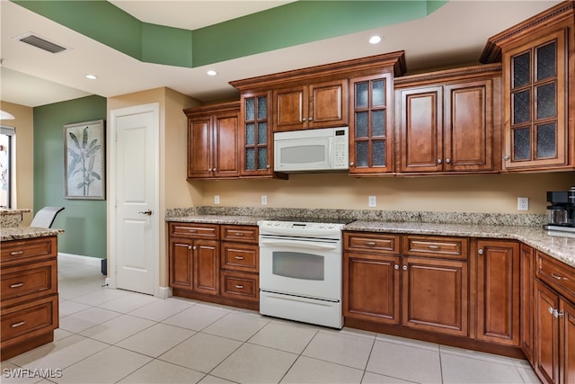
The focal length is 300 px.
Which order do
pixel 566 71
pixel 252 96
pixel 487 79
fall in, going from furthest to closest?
pixel 252 96 > pixel 487 79 > pixel 566 71

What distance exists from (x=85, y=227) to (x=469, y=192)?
5382 mm

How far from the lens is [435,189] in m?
2.90

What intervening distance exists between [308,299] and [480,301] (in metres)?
1.35

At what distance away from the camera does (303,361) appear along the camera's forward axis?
215 cm

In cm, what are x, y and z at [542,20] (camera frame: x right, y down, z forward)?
(174, -117, 205)

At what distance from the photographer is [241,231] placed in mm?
3113

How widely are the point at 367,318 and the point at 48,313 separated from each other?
8.39 feet

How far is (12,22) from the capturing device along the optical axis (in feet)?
7.10

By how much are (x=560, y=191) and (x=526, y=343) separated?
1309 millimetres

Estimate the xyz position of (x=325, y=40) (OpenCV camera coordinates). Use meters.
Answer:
(0.31, -1.22, 2.42)

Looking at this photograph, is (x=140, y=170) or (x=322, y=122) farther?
(x=140, y=170)

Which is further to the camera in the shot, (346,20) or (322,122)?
(322,122)

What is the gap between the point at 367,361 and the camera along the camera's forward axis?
2.16 m

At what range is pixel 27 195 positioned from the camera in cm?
536

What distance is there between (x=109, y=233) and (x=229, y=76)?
2.50m

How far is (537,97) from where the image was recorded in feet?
7.04

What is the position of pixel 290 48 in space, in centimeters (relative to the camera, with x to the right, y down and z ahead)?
(3, -122, 256)

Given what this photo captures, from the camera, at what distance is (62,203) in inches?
200

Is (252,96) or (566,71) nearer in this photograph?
(566,71)

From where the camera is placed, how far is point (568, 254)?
4.88 ft

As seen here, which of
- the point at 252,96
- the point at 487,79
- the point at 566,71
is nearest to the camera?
the point at 566,71

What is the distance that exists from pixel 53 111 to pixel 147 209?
3231 millimetres
